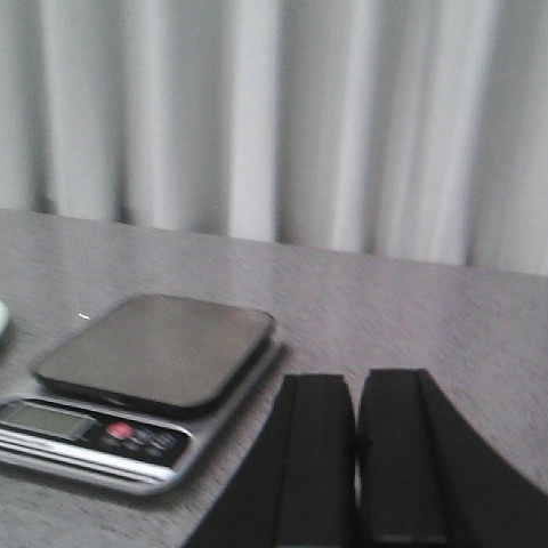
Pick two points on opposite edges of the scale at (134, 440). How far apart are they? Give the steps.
True size ≈ 19.5 cm
Edges: (49, 472), (244, 309)
Size in the image = √((244 − 49)² + (472 − 309)²) = 254 px
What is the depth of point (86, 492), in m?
0.34
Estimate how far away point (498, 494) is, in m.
0.07
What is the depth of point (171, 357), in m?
0.41
